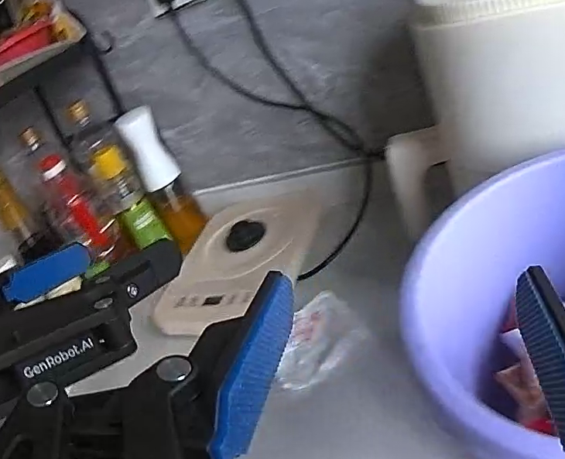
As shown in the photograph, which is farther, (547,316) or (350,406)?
(350,406)

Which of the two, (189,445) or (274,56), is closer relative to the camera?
(189,445)

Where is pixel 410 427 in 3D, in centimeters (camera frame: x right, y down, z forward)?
(8.6, 15.0, 32.3)

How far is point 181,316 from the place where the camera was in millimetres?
508

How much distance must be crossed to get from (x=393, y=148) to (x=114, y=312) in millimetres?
309

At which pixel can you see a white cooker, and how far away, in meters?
(558, 56), 0.227 meters

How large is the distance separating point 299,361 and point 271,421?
0.211 feet

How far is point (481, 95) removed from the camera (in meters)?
0.27

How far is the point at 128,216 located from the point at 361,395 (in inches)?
15.28

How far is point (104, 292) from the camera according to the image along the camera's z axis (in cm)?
16.8

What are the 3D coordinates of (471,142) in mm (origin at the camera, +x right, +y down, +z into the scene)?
(126, -57, 295)

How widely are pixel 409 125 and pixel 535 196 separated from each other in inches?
12.14

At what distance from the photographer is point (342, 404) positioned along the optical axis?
0.37m

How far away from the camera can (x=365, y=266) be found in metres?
0.49

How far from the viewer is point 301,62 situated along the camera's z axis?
1.729 ft

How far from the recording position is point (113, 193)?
0.60 m

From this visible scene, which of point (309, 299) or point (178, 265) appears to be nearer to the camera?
point (178, 265)

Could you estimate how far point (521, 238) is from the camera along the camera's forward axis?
25.2 cm
